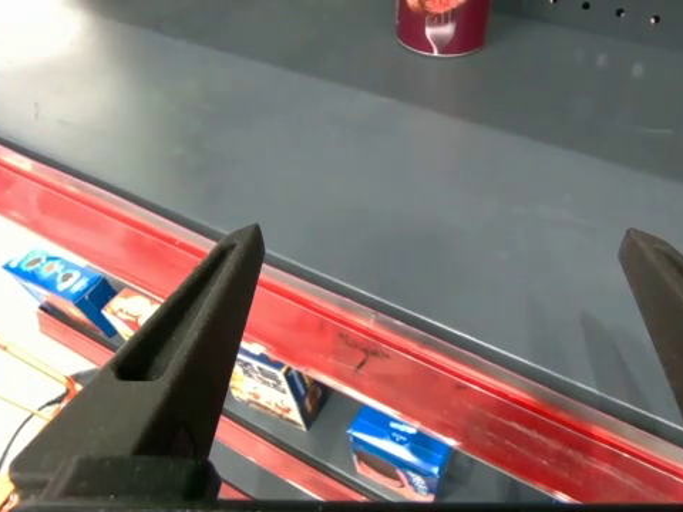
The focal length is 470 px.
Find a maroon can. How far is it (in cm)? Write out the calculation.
Position in the image: (440, 26)
Endpoints: (397, 28), (485, 28)
Size in pixels = 485 - 397 = 88 px
Physical size ≈ 6.8 cm
Distance from the camera = focal length × physical size / size in pixels = 470 × 6.8 / 88 = 36.3 cm
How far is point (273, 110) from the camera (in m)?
0.30
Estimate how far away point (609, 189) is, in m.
0.25
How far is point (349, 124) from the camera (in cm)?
29.0
